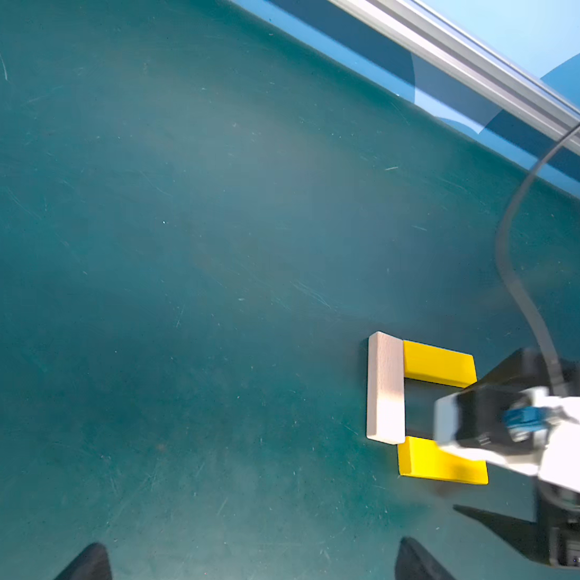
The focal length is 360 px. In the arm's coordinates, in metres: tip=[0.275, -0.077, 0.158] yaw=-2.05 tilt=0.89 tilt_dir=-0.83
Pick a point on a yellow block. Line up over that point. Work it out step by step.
Yellow block: pixel (435, 364)
Where the gripper would land: (164, 494)
Gap right in the image ~ 0.228 m
Gap up in the image ~ 0.093 m
Image right, in the arm's axes = (cos(yaw), sin(yaw)) = (cos(-2.05), sin(-2.05)) = (-0.461, -0.887)
Image up, in the arm's axes = (-sin(yaw), cos(yaw)) = (0.887, -0.461)
Move = gap right * image right + gap up * image up = 0.228 * (-0.461, -0.887) + 0.093 * (0.887, -0.461) = (-0.023, -0.245) m
Goal = tip + move = (0.275, -0.077) + (-0.023, -0.245) = (0.252, -0.322) m
Length of the move = sqrt((-0.023)**2 + (-0.245)**2) = 0.246 m
Lined up before the move (within 0.02 m)? 0.246 >= 0.02, so no
